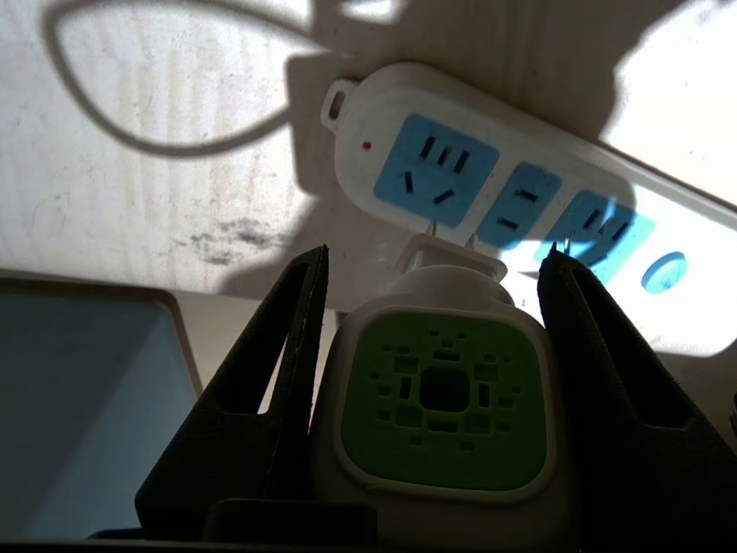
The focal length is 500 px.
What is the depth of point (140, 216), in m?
0.23
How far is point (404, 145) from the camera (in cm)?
17.0
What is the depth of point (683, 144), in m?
0.19
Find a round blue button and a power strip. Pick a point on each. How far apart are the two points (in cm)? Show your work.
Round blue button: pixel (664, 273), depth: about 19.7 cm
Power strip: pixel (449, 160), depth: about 17.2 cm
Difference across the image: about 9.6 cm
Depth difference = 19.7 - 17.2 = 2.5 cm
Distance = sqrt(difference across the image^2 + depth difference^2) = sqrt(9.6^2 + 2.5^2) = 9.9 cm
